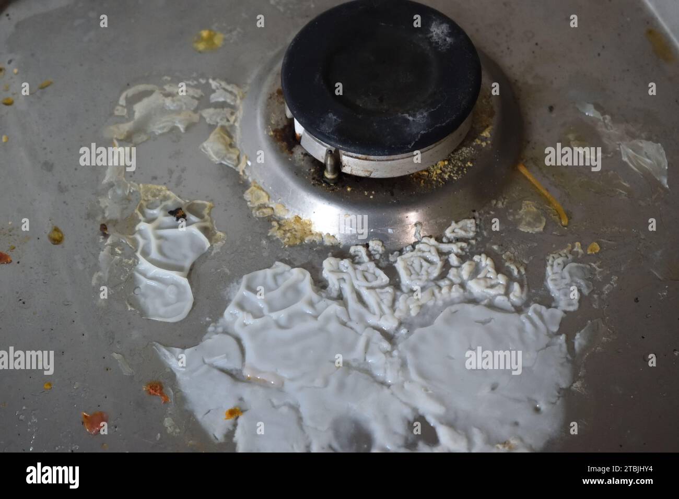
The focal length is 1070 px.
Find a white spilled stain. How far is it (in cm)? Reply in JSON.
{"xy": [382, 355], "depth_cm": 35.9}
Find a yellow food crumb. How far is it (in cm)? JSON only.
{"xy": [545, 194], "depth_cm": 38.5}
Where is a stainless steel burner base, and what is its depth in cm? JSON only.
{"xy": [373, 193], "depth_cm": 37.5}
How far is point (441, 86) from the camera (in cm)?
36.5
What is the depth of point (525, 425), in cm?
35.1
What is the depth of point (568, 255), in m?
0.38
